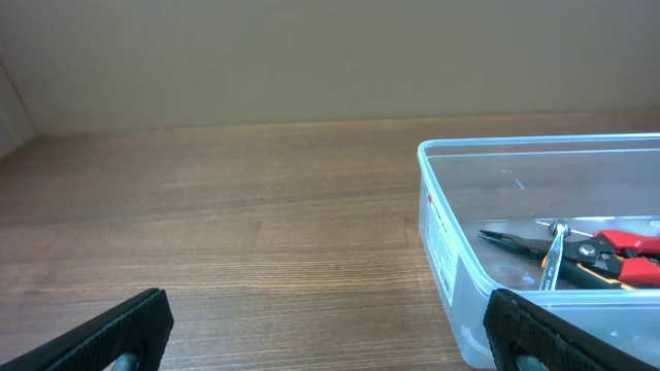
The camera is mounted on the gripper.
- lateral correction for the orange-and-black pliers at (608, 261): Right
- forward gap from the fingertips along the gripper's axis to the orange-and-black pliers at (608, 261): 6.1 in
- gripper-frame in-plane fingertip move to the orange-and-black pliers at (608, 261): Right by 9.3 in, then down by 4.3 in
